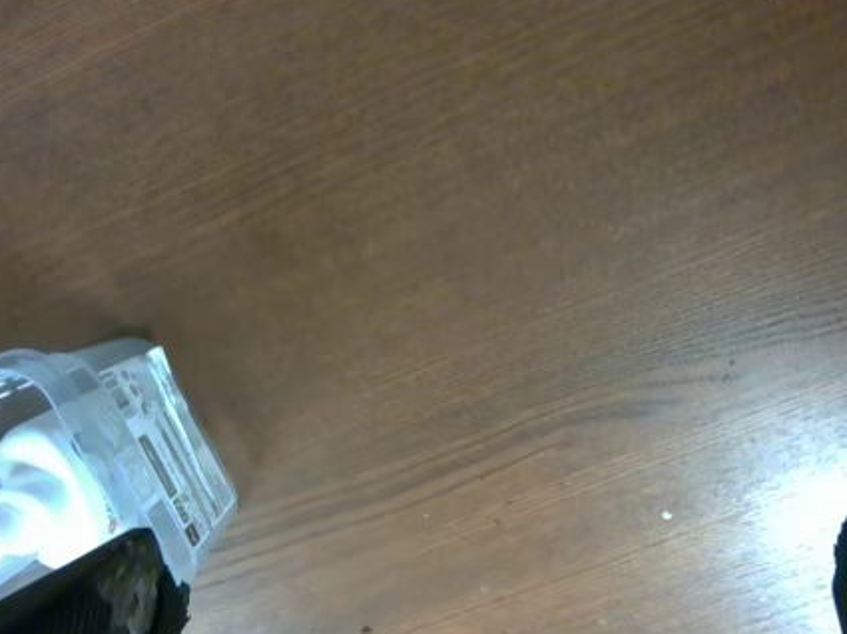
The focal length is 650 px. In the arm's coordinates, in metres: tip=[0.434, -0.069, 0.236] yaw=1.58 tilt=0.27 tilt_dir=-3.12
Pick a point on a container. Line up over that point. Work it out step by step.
Container: pixel (164, 441)
Spot straight below the gripper: (479, 319)
Gap right in the picture ≈ -0.147 m
Gap up in the picture ≈ -0.052 m
Picture right, in the arm's axes = (cos(yaw), sin(yaw)) = (cos(1.58), sin(1.58)) = (-0.009, 1.000)
Picture up, in the arm's axes = (-sin(yaw), cos(yaw)) = (-1.000, -0.009)
Move = gap right × picture right + gap up × picture up = -0.147 × (-0.009, 1.000) + (-0.052) × (-1.000, -0.009) = (0.053, -0.147) m
Target = tip + move = (0.434, -0.069) + (0.053, -0.147) = (0.487, -0.216) m
Distance to move = √(0.053² + (-0.147)²) = 0.156 m
Lined up to begin with (within 0.02 m)? 0.156 ≥ 0.02, so no
